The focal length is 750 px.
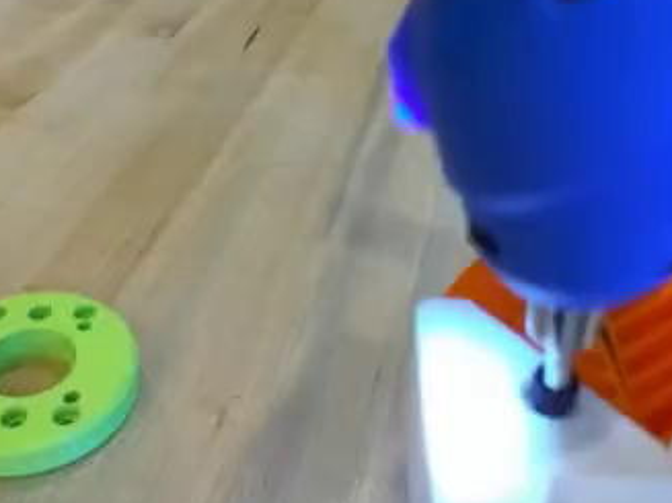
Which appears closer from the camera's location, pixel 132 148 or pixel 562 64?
pixel 562 64

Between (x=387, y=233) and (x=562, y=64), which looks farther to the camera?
(x=387, y=233)

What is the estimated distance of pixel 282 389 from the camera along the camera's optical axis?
356mm

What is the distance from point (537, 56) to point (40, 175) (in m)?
0.430

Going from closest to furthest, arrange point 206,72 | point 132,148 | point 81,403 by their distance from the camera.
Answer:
point 81,403 → point 132,148 → point 206,72

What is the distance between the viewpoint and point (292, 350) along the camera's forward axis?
374 millimetres

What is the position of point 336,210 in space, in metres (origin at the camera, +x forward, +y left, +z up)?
(0.464, 0.000, 0.026)

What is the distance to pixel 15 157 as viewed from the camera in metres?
0.470

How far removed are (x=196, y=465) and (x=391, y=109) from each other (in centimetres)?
33.2

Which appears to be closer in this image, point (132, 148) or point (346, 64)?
point (132, 148)

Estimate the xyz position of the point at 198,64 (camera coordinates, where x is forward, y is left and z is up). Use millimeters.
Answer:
(588, 107, 147)

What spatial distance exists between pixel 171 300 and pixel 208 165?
12.4 centimetres

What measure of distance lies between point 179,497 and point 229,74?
36.1cm

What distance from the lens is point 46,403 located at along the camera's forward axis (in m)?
0.314

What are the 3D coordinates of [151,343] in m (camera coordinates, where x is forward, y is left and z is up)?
(0.369, 0.088, -0.044)

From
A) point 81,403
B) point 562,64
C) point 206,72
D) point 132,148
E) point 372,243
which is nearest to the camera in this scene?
point 562,64

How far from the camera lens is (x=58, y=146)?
1.585 ft

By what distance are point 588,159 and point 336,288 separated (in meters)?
0.330

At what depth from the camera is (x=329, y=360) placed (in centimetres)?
37.2

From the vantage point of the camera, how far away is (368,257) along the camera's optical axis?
0.433m

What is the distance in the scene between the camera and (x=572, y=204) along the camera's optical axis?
0.089 m

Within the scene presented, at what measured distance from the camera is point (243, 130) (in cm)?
52.2

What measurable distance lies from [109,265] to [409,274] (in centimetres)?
16.3
